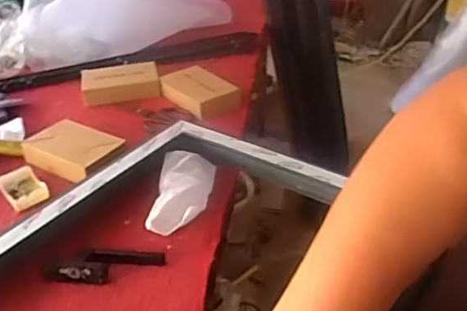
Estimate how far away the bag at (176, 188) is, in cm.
95.6
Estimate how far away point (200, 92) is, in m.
1.269
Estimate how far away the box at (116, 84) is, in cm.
137.5
